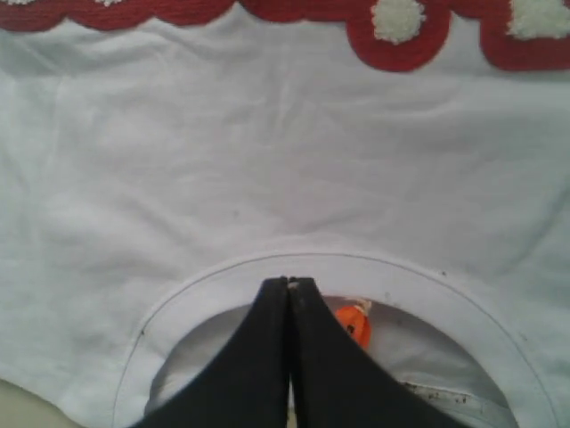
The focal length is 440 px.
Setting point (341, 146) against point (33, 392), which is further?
point (33, 392)

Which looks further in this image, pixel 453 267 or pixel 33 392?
pixel 33 392

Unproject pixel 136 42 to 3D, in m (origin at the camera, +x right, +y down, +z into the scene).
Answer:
(-0.063, -0.065, 0.189)

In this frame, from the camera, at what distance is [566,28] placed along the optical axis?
16.3 centimetres

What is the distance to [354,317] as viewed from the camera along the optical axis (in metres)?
0.174

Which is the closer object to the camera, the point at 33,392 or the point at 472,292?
the point at 472,292

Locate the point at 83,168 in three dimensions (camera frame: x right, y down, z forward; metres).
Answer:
(-0.092, -0.012, 0.204)

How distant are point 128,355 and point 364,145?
15.3 centimetres

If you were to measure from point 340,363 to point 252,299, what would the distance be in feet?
0.427

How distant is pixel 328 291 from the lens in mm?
184

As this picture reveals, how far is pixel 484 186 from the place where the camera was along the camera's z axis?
179 mm

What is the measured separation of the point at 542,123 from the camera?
0.562 ft

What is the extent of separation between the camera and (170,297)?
209 millimetres

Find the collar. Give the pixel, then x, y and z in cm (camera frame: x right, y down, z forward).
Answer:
(427, 293), at (5.9, 4.1, 18.2)

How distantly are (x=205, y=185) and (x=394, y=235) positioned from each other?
3.38 inches

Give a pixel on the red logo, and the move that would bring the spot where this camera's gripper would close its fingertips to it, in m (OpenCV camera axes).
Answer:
[393,57], offset (0.042, -0.086, 0.055)

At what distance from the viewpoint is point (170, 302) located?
21.0 centimetres

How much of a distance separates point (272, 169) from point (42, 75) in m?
0.112

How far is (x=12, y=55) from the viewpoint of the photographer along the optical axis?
0.649 ft
